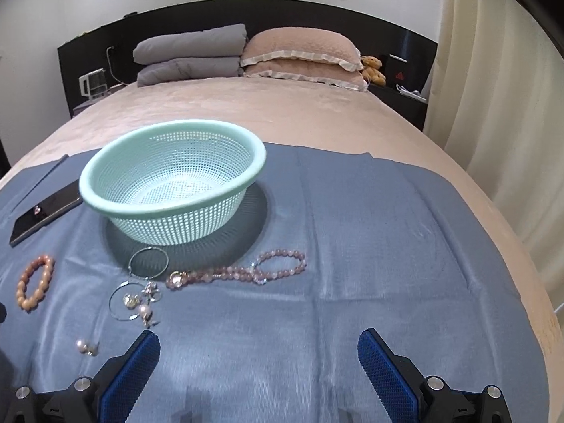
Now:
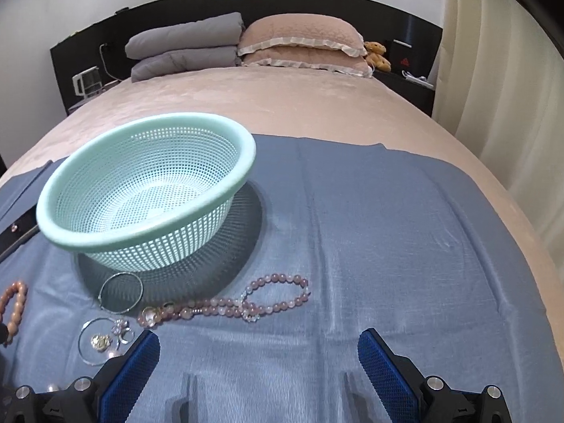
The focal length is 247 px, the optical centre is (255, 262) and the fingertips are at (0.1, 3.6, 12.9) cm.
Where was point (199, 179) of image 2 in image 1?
[215, 177]
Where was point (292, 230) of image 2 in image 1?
[292, 218]
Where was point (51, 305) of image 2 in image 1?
[81, 274]
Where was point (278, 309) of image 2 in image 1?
[282, 275]
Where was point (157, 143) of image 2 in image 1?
[178, 144]
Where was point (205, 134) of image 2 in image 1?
[221, 138]
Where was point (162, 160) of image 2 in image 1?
[181, 158]
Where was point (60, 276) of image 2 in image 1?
[89, 250]
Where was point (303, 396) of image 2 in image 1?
[303, 339]
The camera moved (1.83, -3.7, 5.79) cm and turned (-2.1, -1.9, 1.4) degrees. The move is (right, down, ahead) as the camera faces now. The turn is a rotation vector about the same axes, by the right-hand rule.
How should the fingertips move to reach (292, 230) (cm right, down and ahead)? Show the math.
In image 1: (292, 218)
Lens distortion: small
Without the rotation = (292, 218) rotated by (2.1, 1.9, -1.4) degrees = (300, 207)
Shift in y = 207 − 230 = -23 px
Pixels from centre = 207 − 262 = -55 px
Depth = (focal length × move down − pixels from centre × move ahead) ÷ shift = (247 × (-3.7) − (-55) × 5.79) ÷ (-23) = (-913.9 − (-318.45)) ÷ (-23) = -595.45 ÷ (-23) = 25.9 cm
Right of the camera = (x − centre x) × depth ÷ focal length = (292 − 255) × 25.9 ÷ 247 = 3.9 cm
Down from the camera = (y − centre y) × depth ÷ focal length = (230 − 262) × 25.9 ÷ 247 = -3.4 cm
Offset = (right, down, depth) − fingertips = (3.9, -3.4, 25.9) − (0.1, 3.6, 12.9) = (3.8, -7.0, 13.0) cm
Would the fingertips close on that exact spot? no
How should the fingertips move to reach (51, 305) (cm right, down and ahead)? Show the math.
In image 1: (81, 274)
Lens distortion: too large to triangulate
Depth by eye ≈ 20.4 cm
Right of the camera ≈ -23.0 cm
Down from the camera ≈ 4.8 cm
Offset = (right, down, depth) − fingertips = (-23.0, 4.8, 20.4) − (0.1, 3.6, 12.9) = (-23.1, 1.2, 7.5) cm
Would the fingertips close on that exact spot? no
